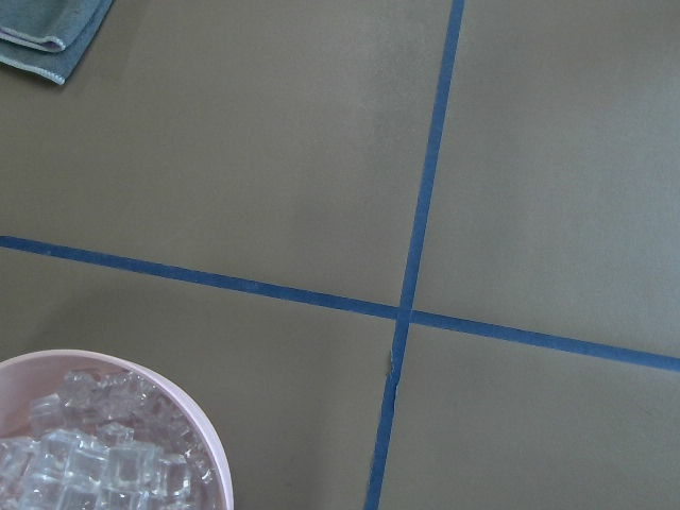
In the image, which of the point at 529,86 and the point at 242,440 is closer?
the point at 242,440

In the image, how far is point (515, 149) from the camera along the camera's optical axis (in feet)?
1.29

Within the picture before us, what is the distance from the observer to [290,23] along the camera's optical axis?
41.7 cm

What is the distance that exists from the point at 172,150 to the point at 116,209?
0.219ft

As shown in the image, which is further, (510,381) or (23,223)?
(23,223)

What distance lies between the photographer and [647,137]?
0.39 meters

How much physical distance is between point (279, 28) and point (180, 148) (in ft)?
0.43

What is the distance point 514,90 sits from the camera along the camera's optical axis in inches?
15.79

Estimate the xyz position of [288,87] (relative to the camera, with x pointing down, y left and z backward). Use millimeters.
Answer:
(-138, 44, -409)

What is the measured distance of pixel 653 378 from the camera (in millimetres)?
367

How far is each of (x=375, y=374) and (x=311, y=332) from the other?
2.30 inches

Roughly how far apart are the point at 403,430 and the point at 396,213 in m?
0.17

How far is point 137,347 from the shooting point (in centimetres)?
38.4

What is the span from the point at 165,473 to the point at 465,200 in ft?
0.96

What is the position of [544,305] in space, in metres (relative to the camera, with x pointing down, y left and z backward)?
(0.040, -0.156, -0.377)

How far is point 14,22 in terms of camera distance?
0.41 meters

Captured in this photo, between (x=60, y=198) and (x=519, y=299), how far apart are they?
0.38 metres

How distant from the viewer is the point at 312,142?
0.40 metres

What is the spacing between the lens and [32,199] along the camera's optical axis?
405 millimetres

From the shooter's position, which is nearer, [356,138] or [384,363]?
[384,363]

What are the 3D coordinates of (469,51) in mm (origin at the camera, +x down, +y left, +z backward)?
(-167, -106, -407)
